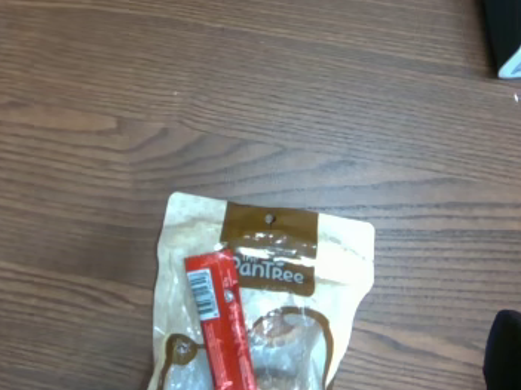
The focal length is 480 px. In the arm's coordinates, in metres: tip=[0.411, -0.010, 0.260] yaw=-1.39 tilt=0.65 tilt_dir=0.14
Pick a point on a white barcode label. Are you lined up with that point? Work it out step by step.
White barcode label: pixel (201, 292)
Spot straight below the gripper: (211, 285)
Error right in the picture ≈ -0.007 m
Error up in the picture ≈ -0.005 m
Picture right, in the arm's axes = (cos(yaw), sin(yaw)) = (cos(-1.39), sin(-1.39)) = (0.180, -0.984)
Picture up, in the arm's axes = (-sin(yaw), cos(yaw)) = (0.984, 0.180)
Move = error right × picture right + error up × picture up = -0.007 × (0.180, -0.984) + (-0.005) × (0.984, 0.180) = (-0.006, 0.006) m
Goal = tip + move = (0.411, -0.010) + (-0.006, 0.006) = (0.405, -0.004) m
Length of the move = √((-0.006)² + 0.006²) = 0.008 m
Lined up (within 0.02 m)? 0.008 < 0.02, so yes
